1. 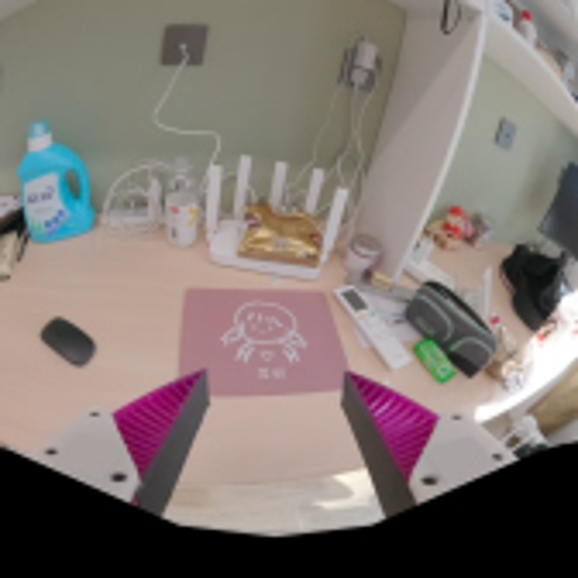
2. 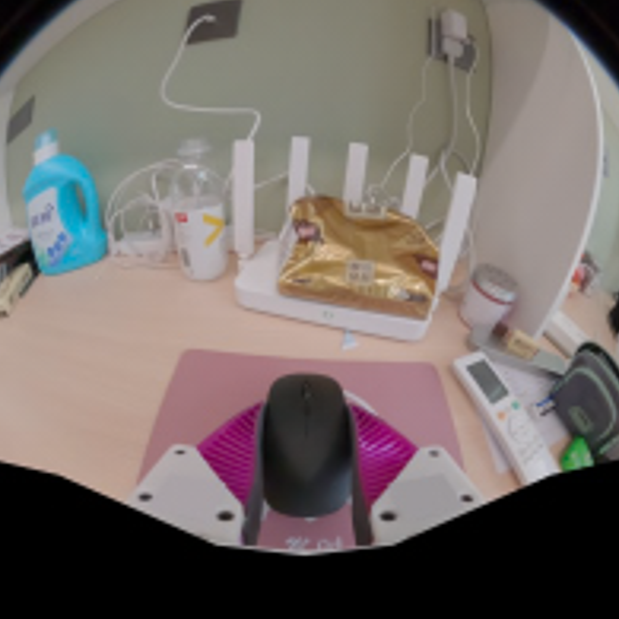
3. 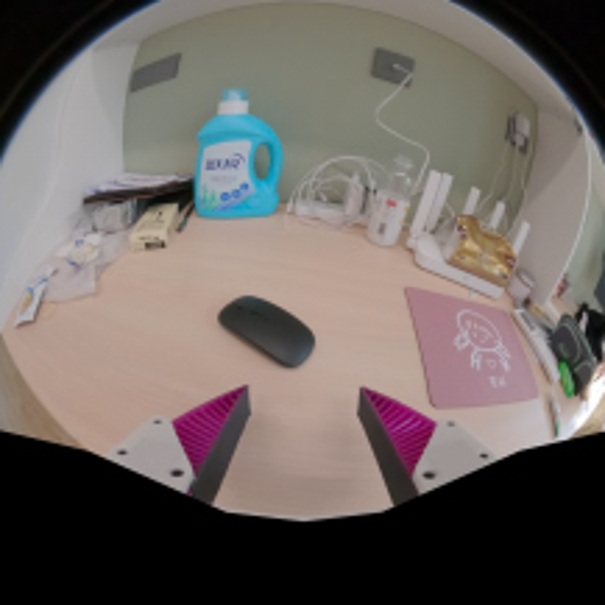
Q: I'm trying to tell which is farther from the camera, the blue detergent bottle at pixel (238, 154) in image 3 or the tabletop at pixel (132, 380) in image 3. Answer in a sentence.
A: Of the blue detergent bottle at pixel (238, 154) in image 3 and the tabletop at pixel (132, 380) in image 3, the camera is farther from the blue detergent bottle.
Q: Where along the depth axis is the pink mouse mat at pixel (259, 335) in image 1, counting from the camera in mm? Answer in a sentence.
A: The pink mouse mat at pixel (259, 335) in image 1 has a depth from the camera of 482 mm.
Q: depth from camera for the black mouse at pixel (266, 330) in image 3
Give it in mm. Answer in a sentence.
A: The range from the camera to the black mouse at pixel (266, 330) in image 3 is 247 mm.
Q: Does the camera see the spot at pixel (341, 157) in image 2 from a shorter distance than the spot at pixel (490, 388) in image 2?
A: no
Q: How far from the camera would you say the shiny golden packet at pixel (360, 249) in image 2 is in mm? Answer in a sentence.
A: Looking through the camera, the shiny golden packet at pixel (360, 249) in image 2 is about 268 mm away.
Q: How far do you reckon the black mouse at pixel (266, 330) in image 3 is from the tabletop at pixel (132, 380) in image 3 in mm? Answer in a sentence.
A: The real-world distance between the black mouse at pixel (266, 330) in image 3 and the tabletop at pixel (132, 380) in image 3 is approximately 156 mm.
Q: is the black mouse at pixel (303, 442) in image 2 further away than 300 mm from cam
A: no
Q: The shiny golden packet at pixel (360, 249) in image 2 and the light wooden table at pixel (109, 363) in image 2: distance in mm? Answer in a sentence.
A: The Euclidean distance from the shiny golden packet at pixel (360, 249) in image 2 to the light wooden table at pixel (109, 363) in image 2 measures 288 mm.
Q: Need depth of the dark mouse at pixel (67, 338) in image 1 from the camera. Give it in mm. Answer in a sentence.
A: In camera coordinates, the dark mouse at pixel (67, 338) in image 1 has a depth of 360 mm.
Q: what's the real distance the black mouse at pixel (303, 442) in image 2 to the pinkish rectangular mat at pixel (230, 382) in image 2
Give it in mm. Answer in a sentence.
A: Measured in 3D, the distance from the black mouse at pixel (303, 442) in image 2 to the pinkish rectangular mat at pixel (230, 382) in image 2 is 131 mm.
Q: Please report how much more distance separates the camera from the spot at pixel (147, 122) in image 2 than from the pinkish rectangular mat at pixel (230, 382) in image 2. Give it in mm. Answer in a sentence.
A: The camera's distance to the spot at pixel (147, 122) in image 2 is greater than its distance to the pinkish rectangular mat at pixel (230, 382) in image 2 by 80 mm.
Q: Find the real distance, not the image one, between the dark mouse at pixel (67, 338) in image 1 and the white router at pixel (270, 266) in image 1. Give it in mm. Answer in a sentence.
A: The vector from the dark mouse at pixel (67, 338) in image 1 to the white router at pixel (270, 266) in image 1 has a length of 390 mm.
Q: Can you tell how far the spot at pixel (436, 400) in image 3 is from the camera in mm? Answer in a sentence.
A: The camera sees the spot at pixel (436, 400) in image 3 at a depth of 225 mm.
